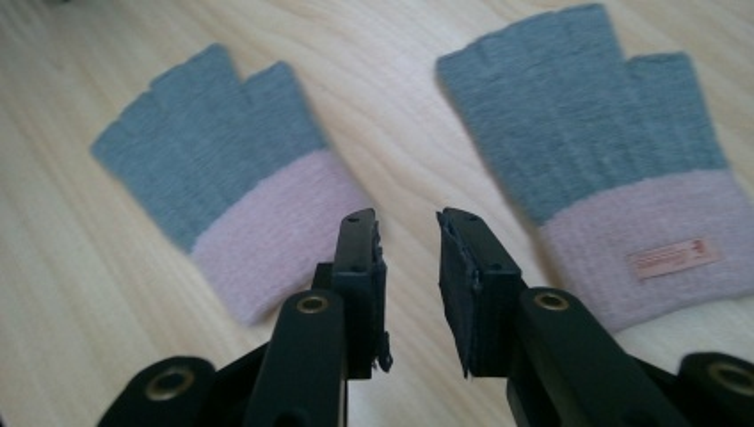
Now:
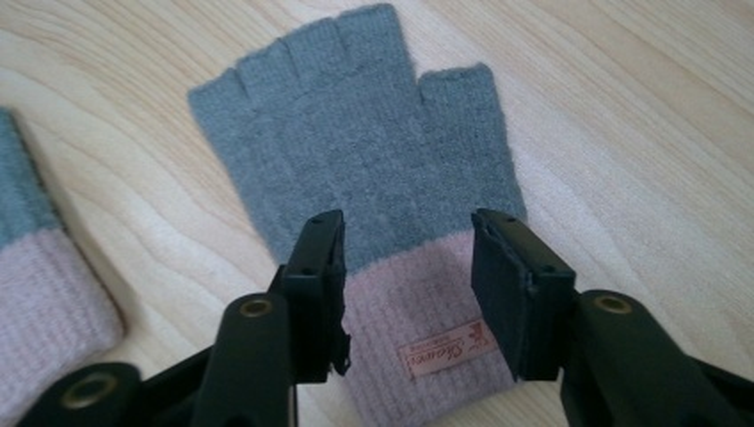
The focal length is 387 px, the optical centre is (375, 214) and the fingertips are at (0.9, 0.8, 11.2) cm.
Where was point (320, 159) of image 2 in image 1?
[551, 113]
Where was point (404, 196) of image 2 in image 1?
[624, 145]
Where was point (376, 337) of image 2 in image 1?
[607, 246]
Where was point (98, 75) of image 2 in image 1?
[356, 45]
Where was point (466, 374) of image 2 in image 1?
[691, 279]
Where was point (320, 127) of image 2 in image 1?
[551, 89]
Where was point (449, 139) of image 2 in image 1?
[659, 105]
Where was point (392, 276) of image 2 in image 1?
[618, 202]
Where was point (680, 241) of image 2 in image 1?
out of view
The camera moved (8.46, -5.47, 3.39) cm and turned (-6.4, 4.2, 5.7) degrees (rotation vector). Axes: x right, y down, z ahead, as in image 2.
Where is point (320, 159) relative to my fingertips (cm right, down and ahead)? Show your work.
Same point in image 1: (551, 113)
Lens distortion: small
Without the rotation = (551, 113) rotated by (6.4, -4.2, -5.7) degrees = (511, 53)
Shift in x = 511 − 320 = 191 px
Pixels from centre = 511 − 375 = 136 px
Depth = (focal length × move right − pixels from centre × move ahead) ÷ shift = (387 × 8.46 − 136 × 3.39) ÷ 191 = (3274.02 − 461.04) ÷ 191 = 2812.98 ÷ 191 = 14.7 cm
Right of the camera = (x − centre x) × depth ÷ focal length = (320 − 375) × 14.7 ÷ 387 = -2.1 cm
Down from the camera = (y − centre y) × depth ÷ focal length = (159 − 214) × 14.7 ÷ 387 = -2.1 cm
Offset = (right, down, depth) − fingertips = (-2.1, -2.1, 14.7) − (0.9, 0.8, 11.2) = (-3.0, -2.9, 3.5) cm
Between the fingers? no
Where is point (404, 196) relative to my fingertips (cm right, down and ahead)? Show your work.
Same point in image 1: (624, 145)
Lens distortion: small
Without the rotation = (624, 145) rotated by (6.4, -4.2, -5.7) degrees = (582, 80)
Shift in x = 582 − 404 = 178 px
Pixels from centre = 582 − 375 = 207 px
Depth = (focal length × move right − pixels from centre × move ahead) ÷ shift = (387 × 8.46 − 207 × 3.39) ÷ 178 = (3274.02 − 701.73) ÷ 178 = 2572.29 ÷ 178 = 14.5 cm
Right of the camera = (x − centre x) × depth ÷ focal length = (404 − 375) × 14.5 ÷ 387 = 1.1 cm
Down from the camera = (y − centre y) × depth ÷ focal length = (196 − 214) × 14.5 ÷ 387 = -0.7 cm
Offset = (right, down, depth) − fingertips = (1.1, -0.7, 14.5) − (0.9, 0.8, 11.2) = (0.2, -1.5, 3.3) cm
Between the fingers? no
